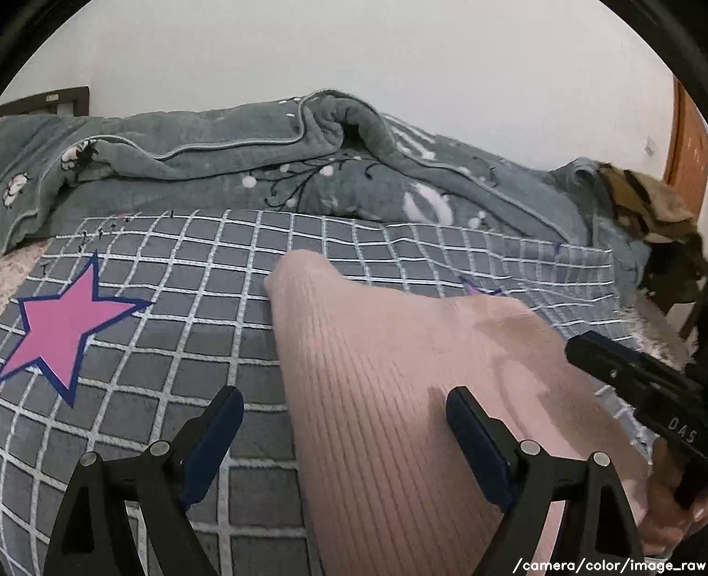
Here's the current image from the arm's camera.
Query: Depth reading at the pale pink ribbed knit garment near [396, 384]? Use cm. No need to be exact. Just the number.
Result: 12
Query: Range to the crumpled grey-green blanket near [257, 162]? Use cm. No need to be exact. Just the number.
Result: 36
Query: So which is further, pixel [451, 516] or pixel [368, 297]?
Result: pixel [368, 297]
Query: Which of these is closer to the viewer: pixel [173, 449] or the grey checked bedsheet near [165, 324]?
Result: pixel [173, 449]
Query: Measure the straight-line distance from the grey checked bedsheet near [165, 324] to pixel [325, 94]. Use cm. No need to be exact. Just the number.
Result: 39
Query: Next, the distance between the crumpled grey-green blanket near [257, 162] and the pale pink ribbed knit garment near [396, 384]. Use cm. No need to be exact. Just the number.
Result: 36
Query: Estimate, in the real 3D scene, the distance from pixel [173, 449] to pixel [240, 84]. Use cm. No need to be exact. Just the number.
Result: 84
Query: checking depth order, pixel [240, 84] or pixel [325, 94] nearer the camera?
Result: pixel [325, 94]
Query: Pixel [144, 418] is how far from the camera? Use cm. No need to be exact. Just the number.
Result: 12
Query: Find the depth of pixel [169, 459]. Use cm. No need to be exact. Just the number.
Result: 6
